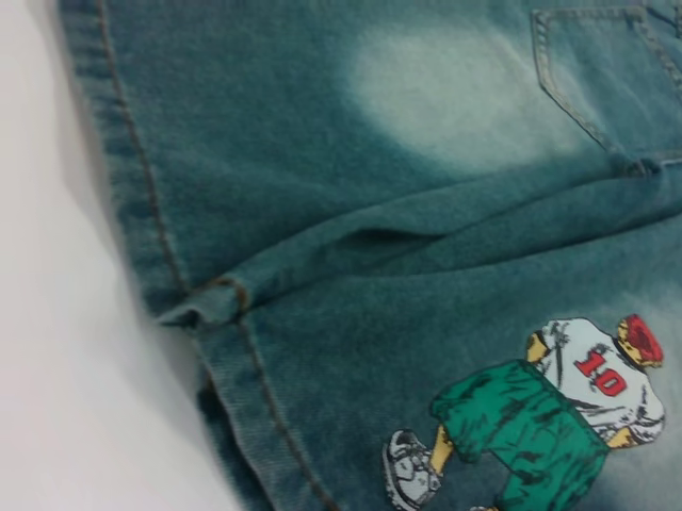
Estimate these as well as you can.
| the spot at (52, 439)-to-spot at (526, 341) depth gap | 0.08 metres |
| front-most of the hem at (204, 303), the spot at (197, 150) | The hem at (204, 303) |
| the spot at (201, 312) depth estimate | 0.20 metres |
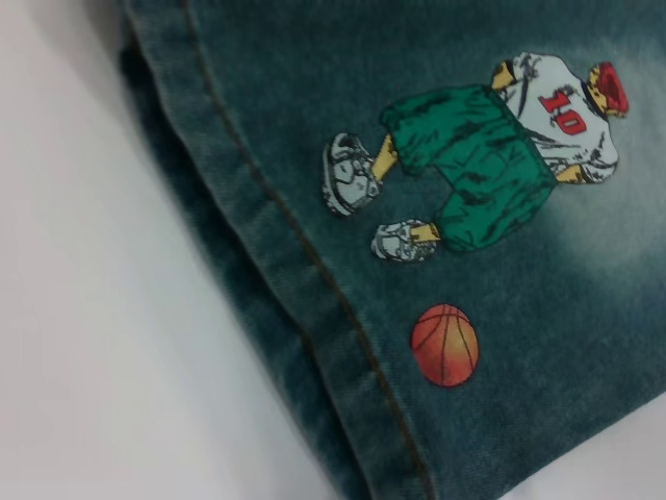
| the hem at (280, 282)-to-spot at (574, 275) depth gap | 0.06 metres |
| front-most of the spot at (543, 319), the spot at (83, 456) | The spot at (83, 456) |
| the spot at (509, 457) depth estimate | 0.22 metres |
